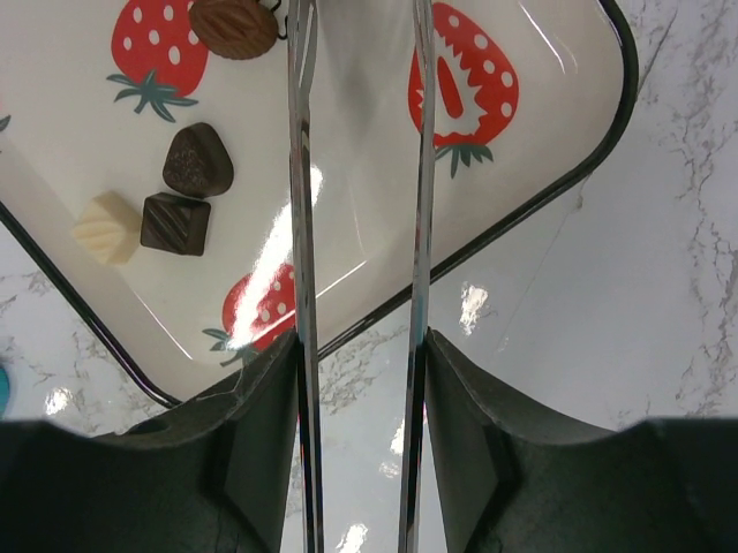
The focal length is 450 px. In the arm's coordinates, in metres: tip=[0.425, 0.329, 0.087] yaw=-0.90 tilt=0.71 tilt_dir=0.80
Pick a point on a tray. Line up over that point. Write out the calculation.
Tray: at (539, 74)
Going straight down, the gripper lands at: (374, 305)
Error right in the image ≈ 0.068 m
Error up in the image ≈ 0.098 m
Image right, in the arm's axes = (cos(yaw), sin(yaw)) = (cos(-0.90), sin(-0.90)) = (0.622, -0.783)
Image up, in the arm's axes = (-sin(yaw), cos(yaw)) = (0.783, 0.622)
Move = error right * image right + error up * image up = 0.068 * (0.622, -0.783) + 0.098 * (0.783, 0.622) = (0.119, 0.008) m
Target = tip + move = (0.425, 0.329) + (0.119, 0.008) = (0.544, 0.337) m
Length of the move = sqrt(0.119^2 + 0.008^2) = 0.119 m
Lined up before moving (within 0.02 m)? 0.119 >= 0.02, so no
